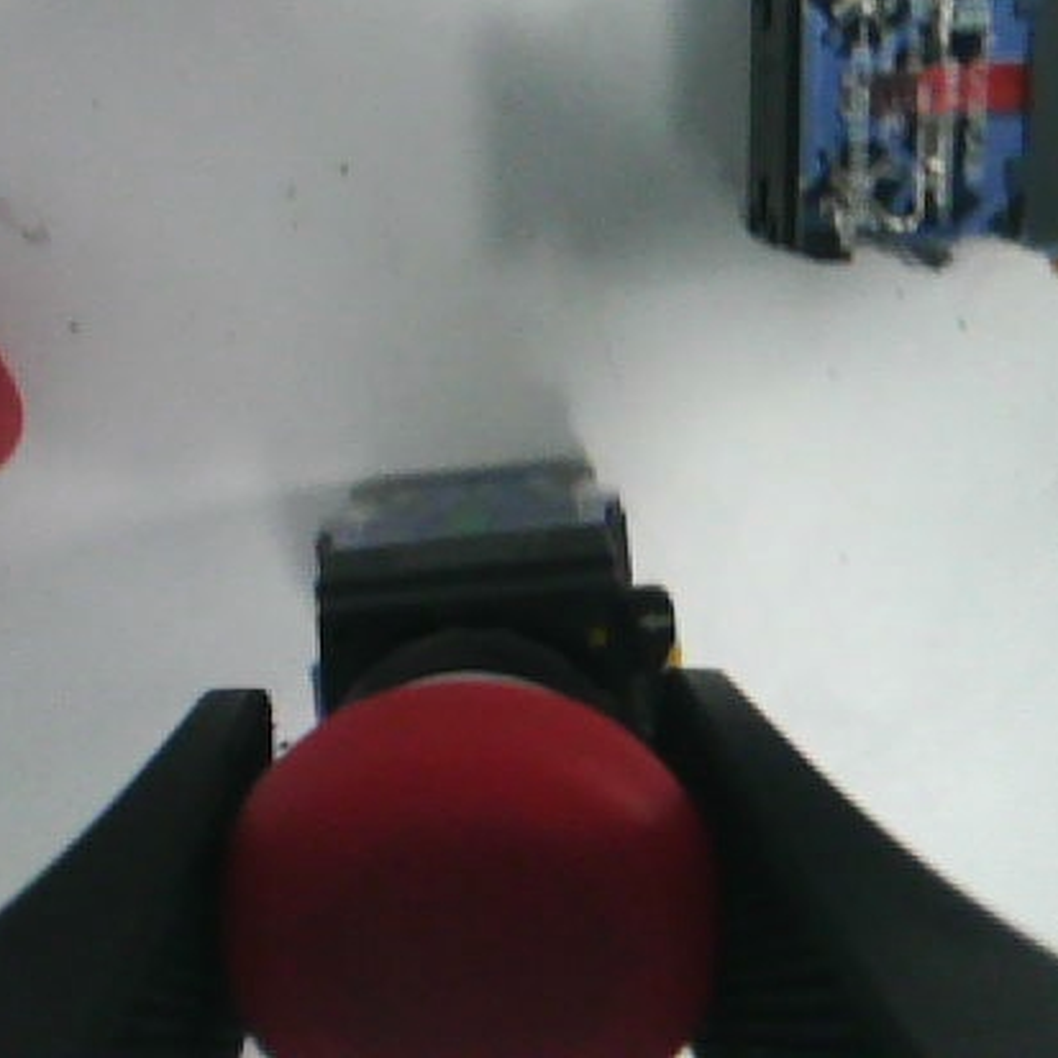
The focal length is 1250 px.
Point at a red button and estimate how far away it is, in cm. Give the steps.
Location: (470, 867)
Edges: (229, 869), (710, 869)
Size in the image = 710 - 229 = 481 px
True size: about 3.2 cm
Depth = focal length * true size / size in the image = 1250 * 3.2 / 481 = 8.3 cm
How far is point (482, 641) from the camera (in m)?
0.101
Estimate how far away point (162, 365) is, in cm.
16.2
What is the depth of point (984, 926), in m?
0.067
